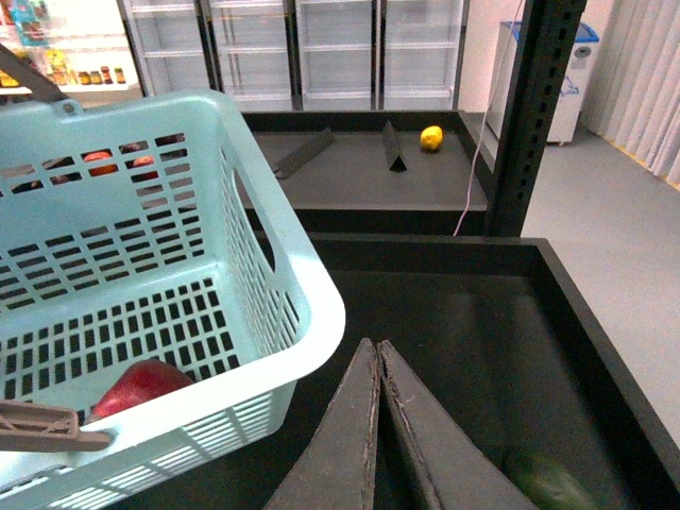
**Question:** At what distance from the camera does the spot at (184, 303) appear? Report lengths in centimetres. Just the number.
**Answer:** 45.7

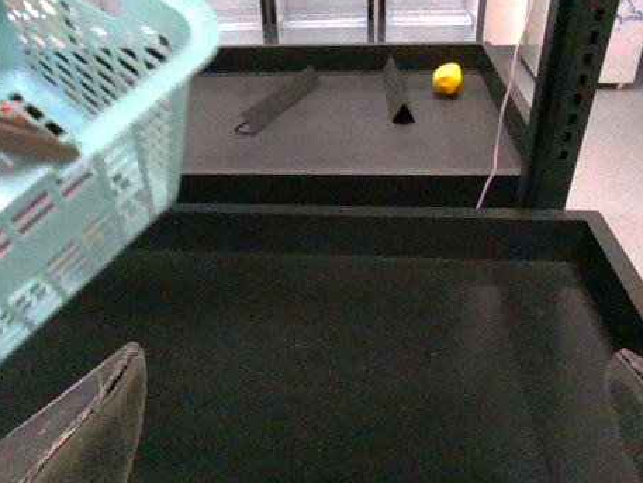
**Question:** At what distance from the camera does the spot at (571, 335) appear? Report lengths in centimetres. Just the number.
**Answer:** 66.5

